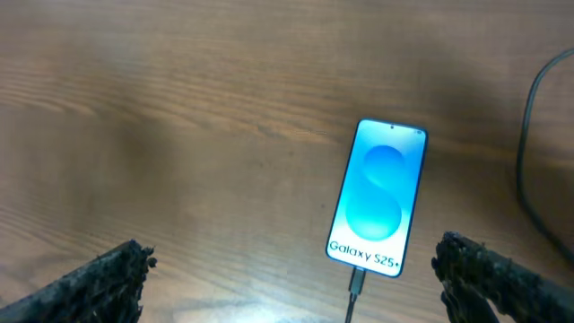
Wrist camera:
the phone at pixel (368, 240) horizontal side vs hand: right
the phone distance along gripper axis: 16.1 centimetres
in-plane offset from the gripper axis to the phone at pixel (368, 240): 8.3 centimetres right, 12.4 centimetres down
